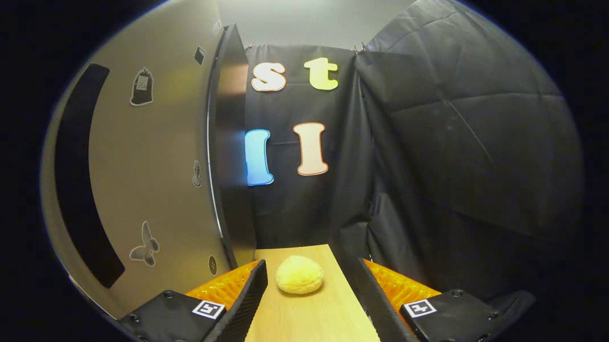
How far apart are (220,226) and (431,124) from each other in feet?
2.15

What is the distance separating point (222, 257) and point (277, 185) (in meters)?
0.58

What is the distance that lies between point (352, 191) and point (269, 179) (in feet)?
1.37

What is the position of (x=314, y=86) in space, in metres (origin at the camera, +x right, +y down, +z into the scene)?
(0.051, -0.521, 0.900)

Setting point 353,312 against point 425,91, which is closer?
point 353,312

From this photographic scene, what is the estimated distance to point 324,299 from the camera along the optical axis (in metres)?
0.40

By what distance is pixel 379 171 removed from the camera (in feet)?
2.82

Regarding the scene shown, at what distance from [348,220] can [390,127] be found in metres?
0.57

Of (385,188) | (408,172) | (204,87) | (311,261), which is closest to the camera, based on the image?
(204,87)

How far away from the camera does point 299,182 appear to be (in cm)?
88.9

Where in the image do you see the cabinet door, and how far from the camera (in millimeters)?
(161, 165), 166 millimeters

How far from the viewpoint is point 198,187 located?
0.855 ft

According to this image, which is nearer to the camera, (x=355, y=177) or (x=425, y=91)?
(x=425, y=91)

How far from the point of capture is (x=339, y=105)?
3.023 feet

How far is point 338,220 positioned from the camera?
918 mm

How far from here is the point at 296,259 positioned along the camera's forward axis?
52.8 centimetres

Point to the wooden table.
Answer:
[303, 330]

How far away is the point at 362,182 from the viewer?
0.90 metres

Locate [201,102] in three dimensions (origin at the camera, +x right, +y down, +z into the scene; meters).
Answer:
(-0.182, -0.142, 0.266)
